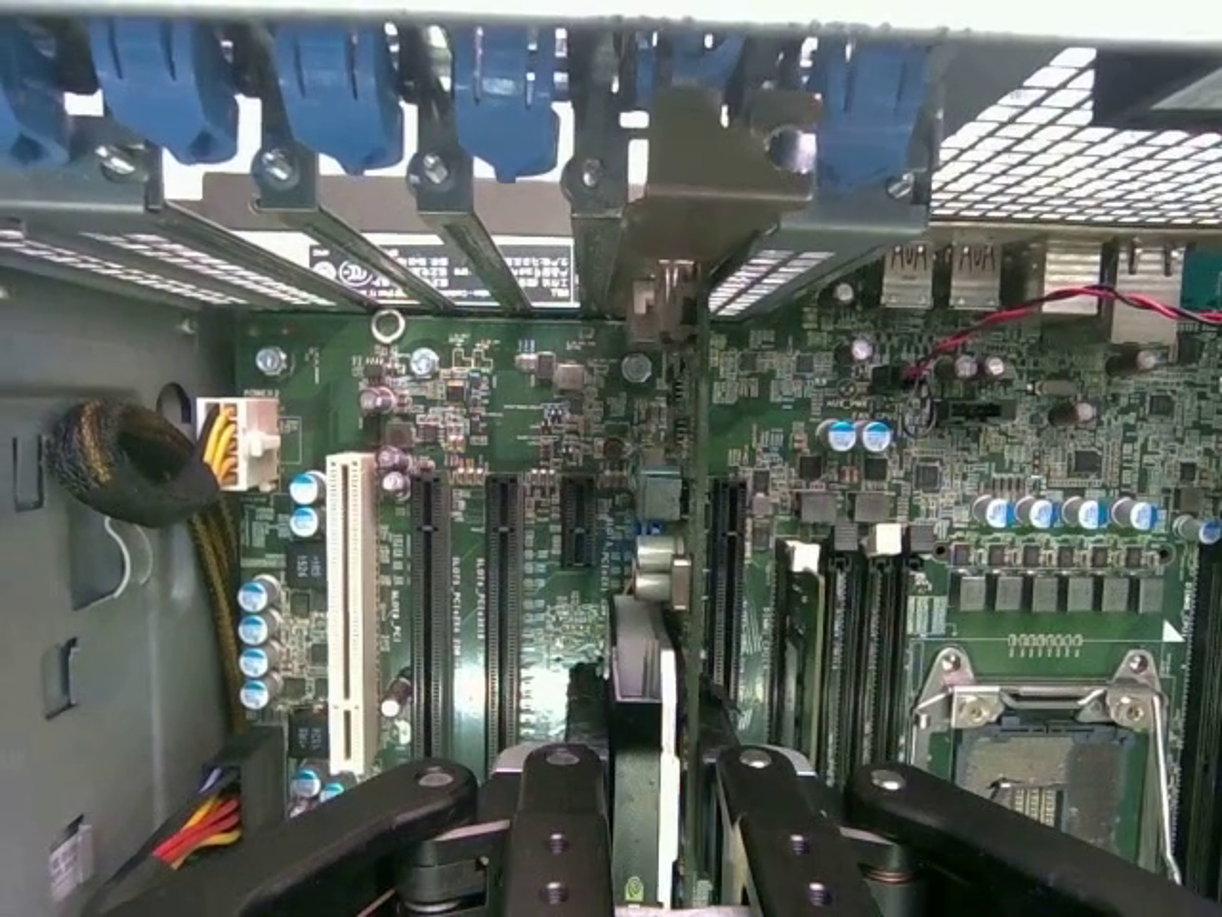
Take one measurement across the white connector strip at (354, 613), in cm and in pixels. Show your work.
Actual size ≈ 1.3 cm
Opposite edges: (328, 614), (377, 613)
Size in the image = √((377 - 328)² + (614 - 613)²) = 49 px
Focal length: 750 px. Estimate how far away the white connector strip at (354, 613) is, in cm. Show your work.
Distance = focal length × actual size / size in the image = 750 × 1.3 / 49 = 19.9 cm
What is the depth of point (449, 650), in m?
0.21
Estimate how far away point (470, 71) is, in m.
0.08
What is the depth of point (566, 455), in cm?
20.9
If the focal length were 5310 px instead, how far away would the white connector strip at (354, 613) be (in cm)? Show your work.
Distance = focal length × actual size / size in the image = 5310 × 1.3 / 49 = 140.9 cm
